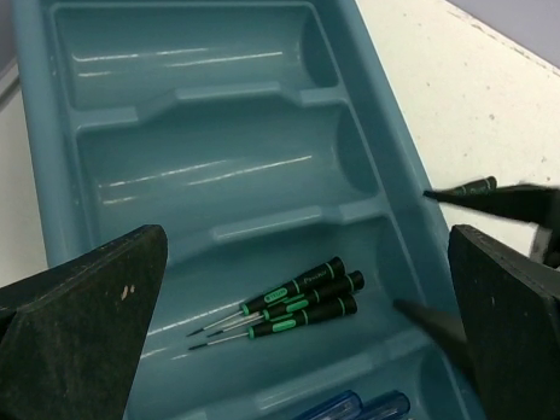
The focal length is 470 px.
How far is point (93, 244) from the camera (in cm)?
32.6
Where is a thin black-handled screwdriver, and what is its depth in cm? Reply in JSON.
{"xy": [343, 305], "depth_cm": 41.8}
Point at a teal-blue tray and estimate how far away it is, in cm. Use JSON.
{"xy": [209, 100], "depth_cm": 39.5}
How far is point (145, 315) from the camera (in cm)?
13.3
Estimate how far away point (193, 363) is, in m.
0.367
